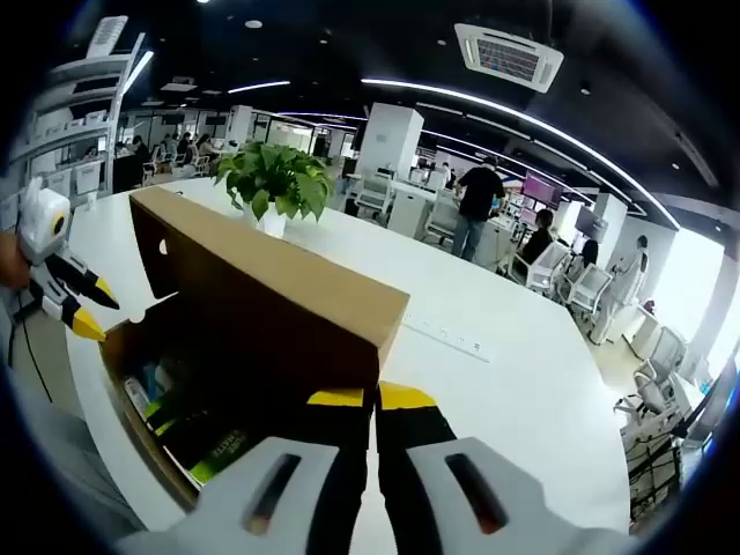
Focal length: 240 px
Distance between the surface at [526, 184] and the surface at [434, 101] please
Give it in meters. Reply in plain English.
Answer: Estimated: 2.99 m.
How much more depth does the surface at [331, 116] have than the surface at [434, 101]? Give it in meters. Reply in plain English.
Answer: Just about 1.21 m.
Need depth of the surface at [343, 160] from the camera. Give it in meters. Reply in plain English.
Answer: Close to 5.46 m.
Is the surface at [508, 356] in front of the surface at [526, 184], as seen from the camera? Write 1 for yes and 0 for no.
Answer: 1
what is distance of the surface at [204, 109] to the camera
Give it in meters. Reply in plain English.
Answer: Depth: 4.48 m.
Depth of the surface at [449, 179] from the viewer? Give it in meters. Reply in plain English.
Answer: Roughly 5.53 m from the viewpoint.
